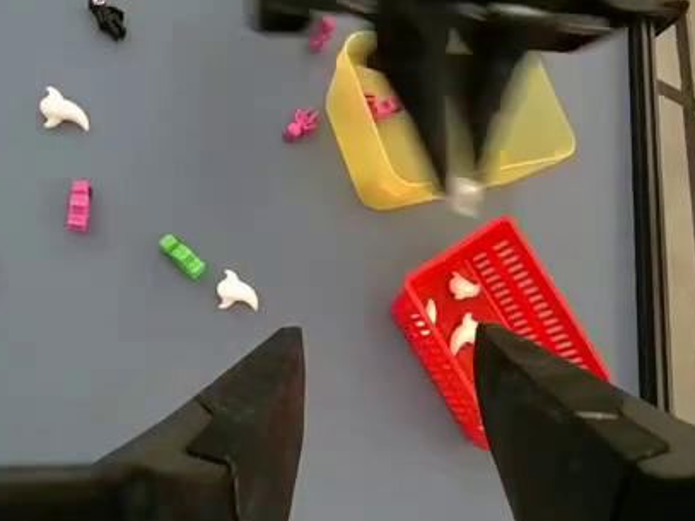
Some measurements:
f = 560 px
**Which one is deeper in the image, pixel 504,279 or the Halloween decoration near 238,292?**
pixel 504,279

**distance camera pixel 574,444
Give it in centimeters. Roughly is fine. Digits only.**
7

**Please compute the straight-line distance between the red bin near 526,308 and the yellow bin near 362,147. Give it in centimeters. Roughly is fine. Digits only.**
18

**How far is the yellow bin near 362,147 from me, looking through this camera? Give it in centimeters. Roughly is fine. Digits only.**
42

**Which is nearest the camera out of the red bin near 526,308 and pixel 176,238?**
pixel 176,238

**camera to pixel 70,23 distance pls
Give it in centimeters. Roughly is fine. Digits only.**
40

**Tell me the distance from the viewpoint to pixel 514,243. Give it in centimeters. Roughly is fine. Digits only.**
43

